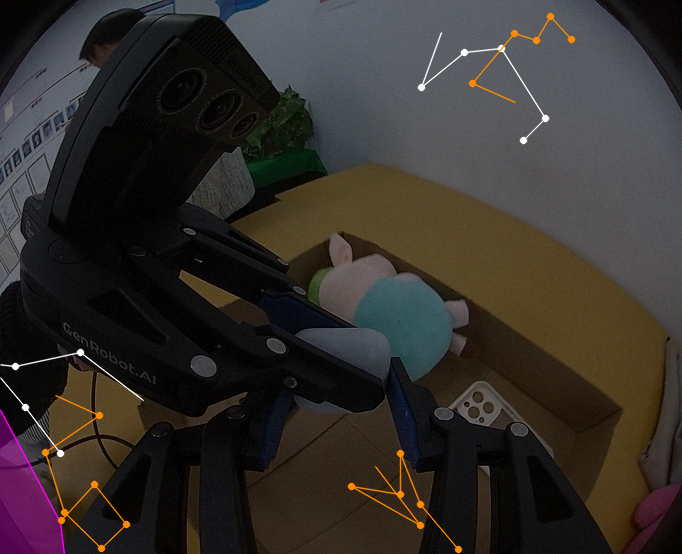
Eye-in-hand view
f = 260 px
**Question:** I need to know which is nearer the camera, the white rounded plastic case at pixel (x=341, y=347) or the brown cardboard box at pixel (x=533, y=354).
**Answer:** the white rounded plastic case

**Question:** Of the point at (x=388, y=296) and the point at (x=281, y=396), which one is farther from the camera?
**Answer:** the point at (x=388, y=296)

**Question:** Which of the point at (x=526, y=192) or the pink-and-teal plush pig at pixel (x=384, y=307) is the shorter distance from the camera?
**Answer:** the pink-and-teal plush pig at pixel (x=384, y=307)

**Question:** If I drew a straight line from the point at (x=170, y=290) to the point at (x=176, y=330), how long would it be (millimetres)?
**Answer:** approximately 15 mm

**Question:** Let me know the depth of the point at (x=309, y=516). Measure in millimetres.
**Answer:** approximately 180 mm

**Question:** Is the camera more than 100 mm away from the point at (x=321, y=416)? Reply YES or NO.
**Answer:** YES

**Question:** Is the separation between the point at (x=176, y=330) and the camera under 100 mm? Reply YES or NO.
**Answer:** YES

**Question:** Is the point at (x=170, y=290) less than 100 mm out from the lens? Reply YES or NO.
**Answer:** YES

